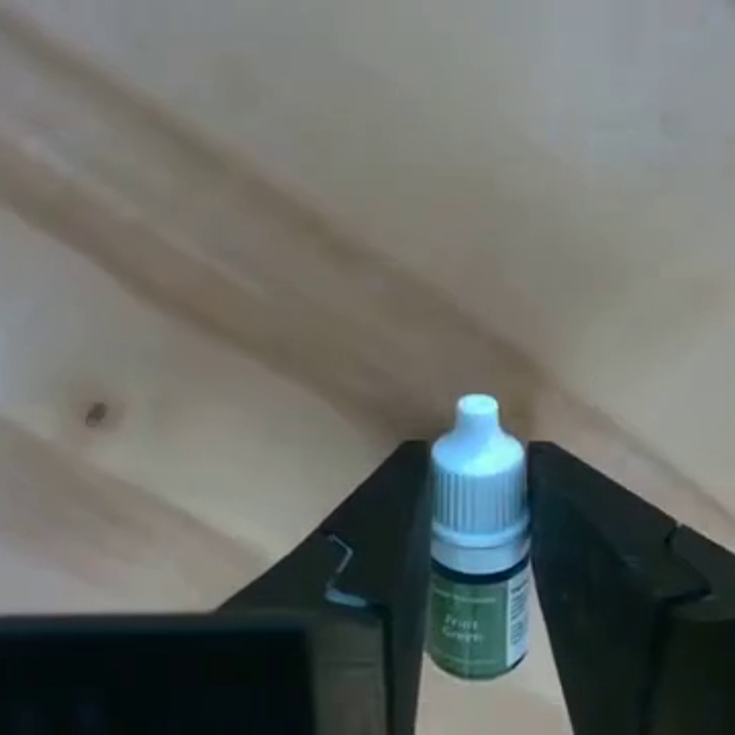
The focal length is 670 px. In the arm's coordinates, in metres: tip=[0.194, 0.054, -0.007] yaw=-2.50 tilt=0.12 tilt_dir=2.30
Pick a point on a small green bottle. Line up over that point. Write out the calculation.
Small green bottle: at (474, 593)
Spot straight below the gripper: (492, 479)
Offset right in the image ≈ -0.003 m
Offset up in the image ≈ -0.010 m
Image right, in the arm's axes = (cos(yaw), sin(yaw)) = (cos(-2.50), sin(-2.50)) = (-0.801, -0.598)
Image up, in the arm's axes = (-sin(yaw), cos(yaw)) = (0.598, -0.801)
Move = offset right × image right + offset up × image up = -0.003 × (-0.801, -0.598) + (-0.010) × (0.598, -0.801) = (-0.004, 0.010) m
New position = tip + move = (0.194, 0.054) + (-0.004, 0.010) = (0.190, 0.064) m
Distance to move = √((-0.004)² + 0.010²) = 0.011 m
Lined up to begin with (within 0.02 m)? 0.011 < 0.02, so yes
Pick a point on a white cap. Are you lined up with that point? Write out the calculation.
White cap: at (474, 460)
Spot straight below the gripper: (492, 479)
Offset right in the image ≈ -0.003 m
Offset up in the image ≈ 0.010 m
Image right, in the arm's axes = (cos(yaw), sin(yaw)) = (cos(-2.50), sin(-2.50)) = (-0.801, -0.598)
Image up, in the arm's axes = (-sin(yaw), cos(yaw)) = (0.598, -0.801)
Move = offset right × image right + offset up × image up = -0.003 × (-0.801, -0.598) + 0.010 × (0.598, -0.801) = (0.008, -0.006) m
New position = tip + move = (0.194, 0.054) + (0.008, -0.006) = (0.202, 0.048) m
Distance to move = √(0.008² + (-0.006)²) = 0.010 m
Lined up (within 0.02 m)? 0.010 < 0.02, so yes
